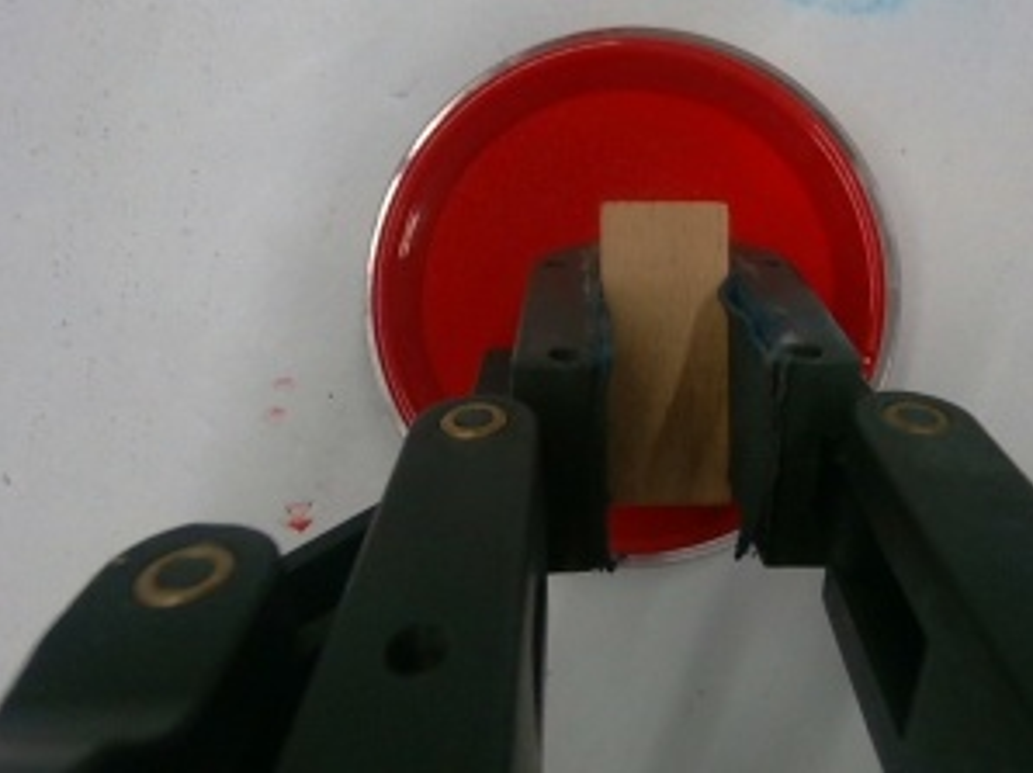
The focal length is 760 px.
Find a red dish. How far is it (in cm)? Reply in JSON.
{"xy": [629, 116], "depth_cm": 11.2}
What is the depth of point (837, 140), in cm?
10.6
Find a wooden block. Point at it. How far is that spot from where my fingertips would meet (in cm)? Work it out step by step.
Where the fingertips would meet: at (650, 325), depth ≈ 10.8 cm
Wooden block: at (663, 237), depth ≈ 9.4 cm
Ahead = object depth - fingertip depth = 9.4 - 10.8 = -1.4 cm
Right of the fingertips ≈ 0.1 cm
Down from the fingertips ≈ -1.0 cm
Distance = √(ahead² + right² + down²) = √((-1.4)² + 0.1² + (-1.0)²) = 1.7 cm
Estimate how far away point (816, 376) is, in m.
0.074
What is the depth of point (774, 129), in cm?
10.8
